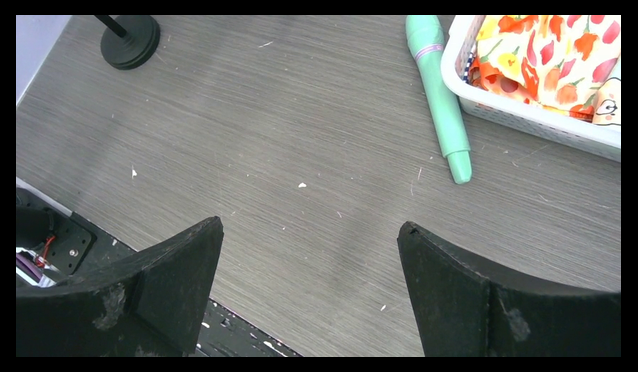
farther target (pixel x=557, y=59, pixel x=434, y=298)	pixel x=557, y=59
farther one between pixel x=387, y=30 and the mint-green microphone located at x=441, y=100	pixel x=387, y=30
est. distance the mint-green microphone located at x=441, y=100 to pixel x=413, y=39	0.09 metres
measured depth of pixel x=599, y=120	0.30 metres
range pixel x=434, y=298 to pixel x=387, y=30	0.43 metres
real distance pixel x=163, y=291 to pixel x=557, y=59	0.44 metres
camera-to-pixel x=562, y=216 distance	0.34 metres
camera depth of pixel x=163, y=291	0.09 metres
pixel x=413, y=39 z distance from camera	0.39 metres
